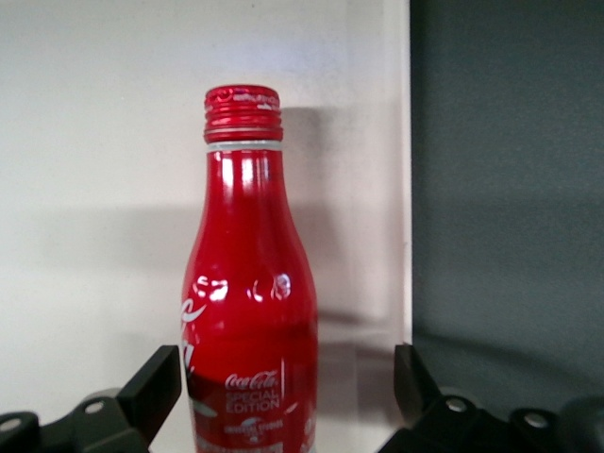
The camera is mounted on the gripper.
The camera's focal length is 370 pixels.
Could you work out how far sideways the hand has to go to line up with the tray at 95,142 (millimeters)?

For the tray at 95,142: 101 millimeters left.

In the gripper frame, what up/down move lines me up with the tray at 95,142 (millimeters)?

It's 93 millimeters up.

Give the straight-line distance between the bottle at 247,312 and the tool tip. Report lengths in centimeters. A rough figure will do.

4 centimeters from the fingertips.

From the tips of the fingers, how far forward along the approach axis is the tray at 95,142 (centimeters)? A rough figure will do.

The tray at 95,142 is 5 centimeters ahead.

